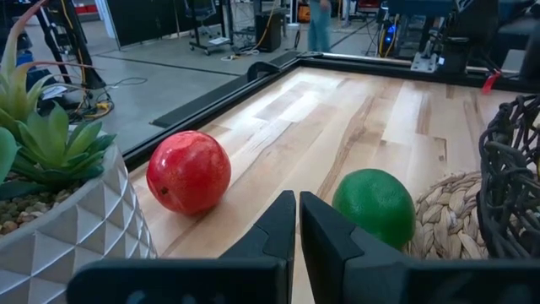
How much is the width of the apple in m? 0.078
i need the depth for the apple
In m, please. 0.248
Where along the depth axis is the lime, counting from the camera in m? 0.208
Estimate how far the plant pot at (63, 223) lies from the lime at (374, 208) in the physical scene. In m, please. 0.197
